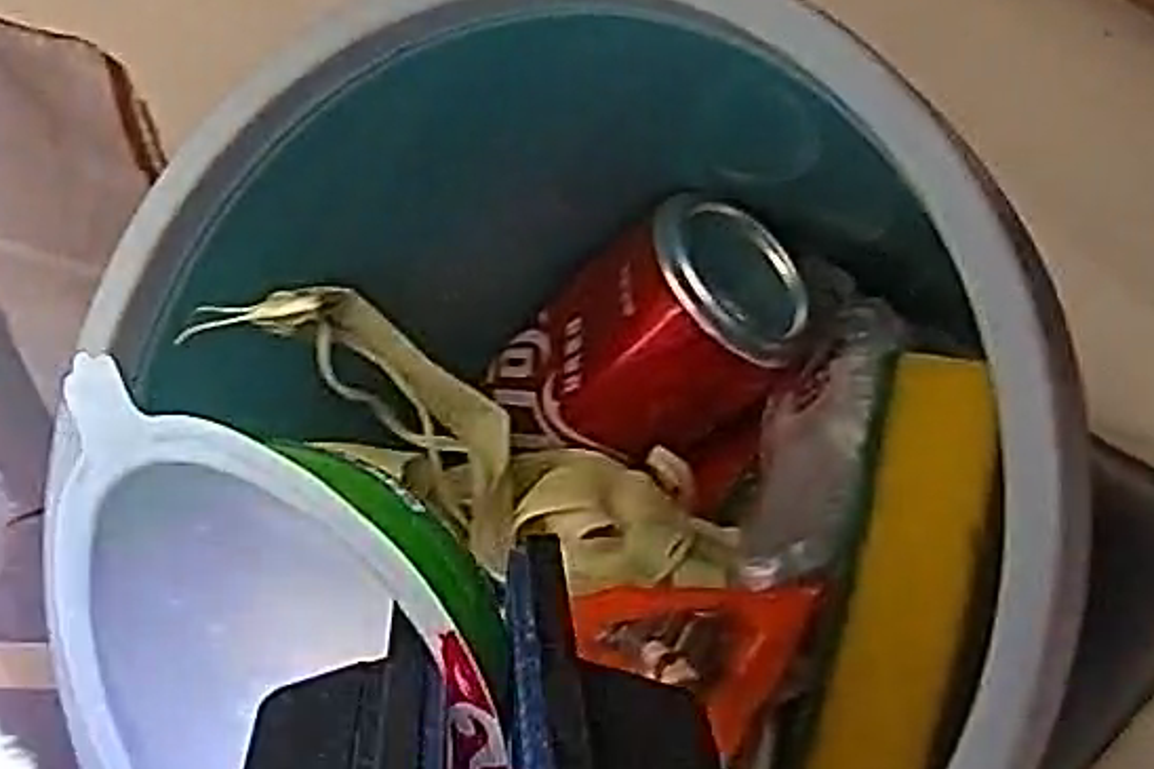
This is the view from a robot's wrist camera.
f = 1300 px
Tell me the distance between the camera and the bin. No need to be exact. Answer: 31 cm
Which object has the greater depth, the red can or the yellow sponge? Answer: the red can
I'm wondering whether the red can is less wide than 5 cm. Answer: nope
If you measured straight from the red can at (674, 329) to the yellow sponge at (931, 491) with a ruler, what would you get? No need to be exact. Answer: 9 cm
